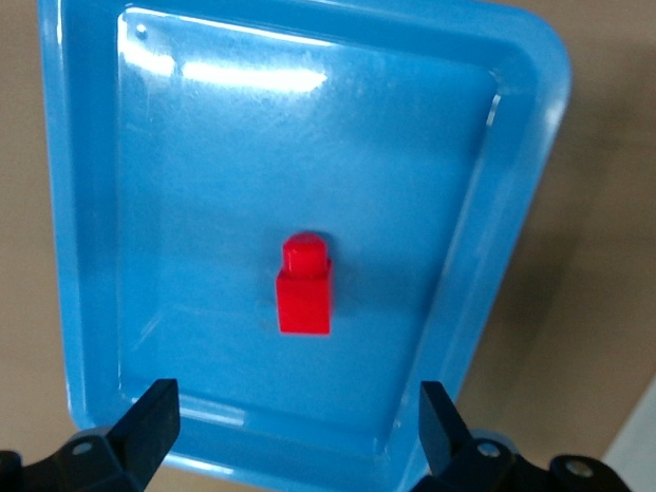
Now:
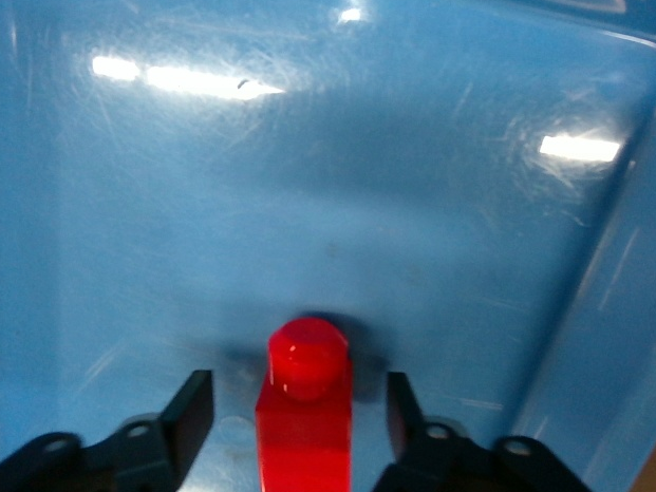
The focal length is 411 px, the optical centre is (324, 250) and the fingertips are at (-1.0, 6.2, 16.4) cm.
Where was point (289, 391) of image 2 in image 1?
[293, 271]
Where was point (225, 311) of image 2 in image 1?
[257, 232]
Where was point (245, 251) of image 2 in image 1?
[268, 195]
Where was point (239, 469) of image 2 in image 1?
[265, 332]
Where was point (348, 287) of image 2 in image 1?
[327, 215]
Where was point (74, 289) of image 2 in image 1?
[170, 221]
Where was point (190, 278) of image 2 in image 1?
[237, 212]
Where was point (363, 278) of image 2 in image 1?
[336, 209]
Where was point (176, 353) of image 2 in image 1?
[229, 258]
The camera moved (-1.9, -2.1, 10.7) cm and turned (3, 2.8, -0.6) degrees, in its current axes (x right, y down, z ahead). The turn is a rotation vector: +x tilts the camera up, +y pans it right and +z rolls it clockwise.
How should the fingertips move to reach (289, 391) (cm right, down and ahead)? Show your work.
In image 1: (293, 271)
Lens distortion: small
Corrected for the turn = (293, 271) rotated by (-3, -2.8, 0.6) degrees = (272, 292)
Parallax in y = 292 - 391 = -99 px
Pixels from centre = 292 - 250 = 42 px
Depth = (focal length × move down - pixels from centre × move ahead) / parallax = (411 × (-2.1) - 42 × 10.7) / (-99) = (-863.1 - 449.4) / (-99) = -1312.5 / (-99) = 13.3 cm
Right of the camera = (x - centre x) × depth / focal length = (289 - 324) × 13.3 / 411 = -1.1 cm
Down from the camera = (y - centre y) × depth / focal length = (391 - 250) × 13.3 / 411 = 4.6 cm
Offset = (right, down, depth) - fingertips = (-1.1, 4.6, 13.3) - (-1.0, 6.2, 16.4) = (-0.1, -1.6, -3.1) cm
Between the fingers? no
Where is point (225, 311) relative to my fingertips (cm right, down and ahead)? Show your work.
In image 1: (257, 232)
Lens distortion: small
Corrected for the turn = (257, 232) rotated by (-3, -2.8, 0.6) degrees = (236, 253)
Parallax in y = 253 - 311 = -58 px
Pixels from centre = 253 - 250 = 3 px
Depth = (focal length × move down - pixels from centre × move ahead) / parallax = (411 × (-2.1) - 3 × 10.7) / (-58) = (-863.1 - 32.1) / (-58) = -895.2 / (-58) = 15.4 cm
Right of the camera = (x - centre x) × depth / focal length = (225 - 324) × 15.4 / 411 = -3.7 cm
Down from the camera = (y - centre y) × depth / focal length = (311 - 250) × 15.4 / 411 = 2.3 cm
Offset = (right, down, depth) - fingertips = (-3.7, 2.3, 15.4) - (-1.0, 6.2, 16.4) = (-2.7, -3.9, -1.0) cm
Between the fingers? no
